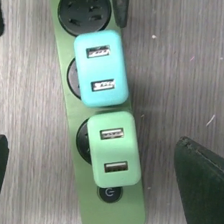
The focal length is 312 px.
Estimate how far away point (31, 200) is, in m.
0.250
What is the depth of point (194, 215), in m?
0.119
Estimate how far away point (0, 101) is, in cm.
24.8
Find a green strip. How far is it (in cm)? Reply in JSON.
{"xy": [121, 213], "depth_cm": 21.4}
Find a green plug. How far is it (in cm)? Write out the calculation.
Position in the image: (114, 149)
Endpoints: (108, 113), (118, 186)
Size in pixels = √((118 - 108)² + (186 - 113)²) = 74 px
Actual size ≈ 4.0 cm
Depth = focal length × actual size / size in pixels = 312 × 4.0 / 74 = 16.9 cm
